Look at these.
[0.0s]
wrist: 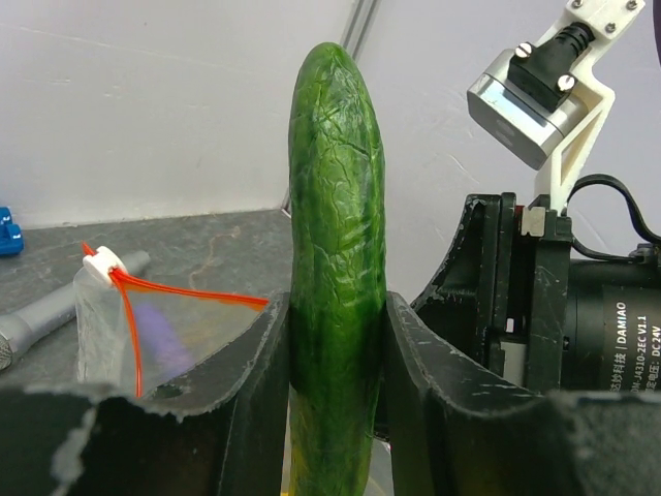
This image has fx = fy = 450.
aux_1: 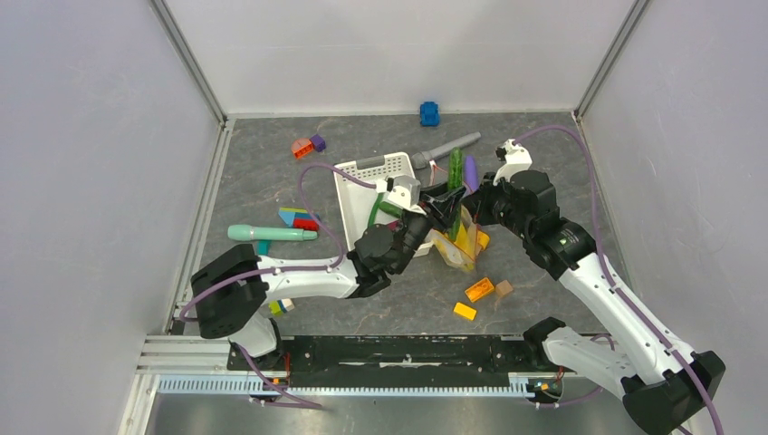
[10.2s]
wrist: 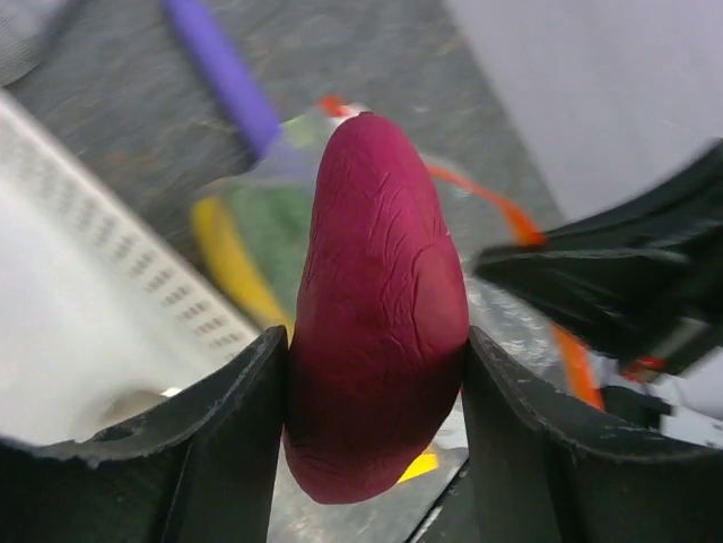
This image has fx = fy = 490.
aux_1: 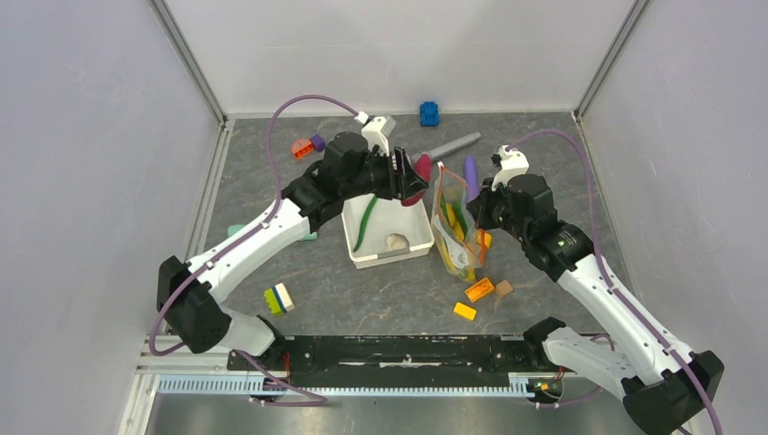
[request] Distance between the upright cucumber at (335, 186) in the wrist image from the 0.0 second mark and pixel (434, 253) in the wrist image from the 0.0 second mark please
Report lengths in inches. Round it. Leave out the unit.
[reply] 23
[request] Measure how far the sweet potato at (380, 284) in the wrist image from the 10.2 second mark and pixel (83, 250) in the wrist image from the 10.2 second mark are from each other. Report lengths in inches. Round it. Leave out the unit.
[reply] 12
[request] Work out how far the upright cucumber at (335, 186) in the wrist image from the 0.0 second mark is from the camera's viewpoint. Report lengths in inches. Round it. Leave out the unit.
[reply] 5
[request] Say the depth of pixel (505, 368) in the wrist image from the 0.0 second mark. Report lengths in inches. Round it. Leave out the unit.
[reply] 6
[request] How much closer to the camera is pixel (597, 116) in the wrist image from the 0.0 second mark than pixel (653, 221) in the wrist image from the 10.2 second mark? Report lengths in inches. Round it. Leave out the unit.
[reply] 2
